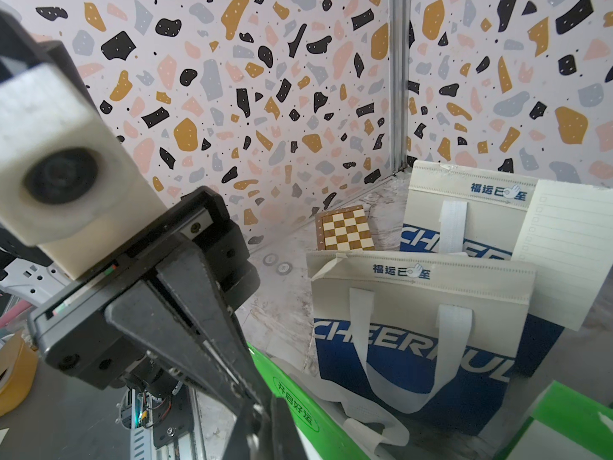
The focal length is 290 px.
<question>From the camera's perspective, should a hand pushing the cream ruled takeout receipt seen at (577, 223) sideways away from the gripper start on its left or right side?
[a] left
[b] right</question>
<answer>a</answer>
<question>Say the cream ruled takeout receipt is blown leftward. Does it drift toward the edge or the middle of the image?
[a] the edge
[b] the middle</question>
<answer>b</answer>
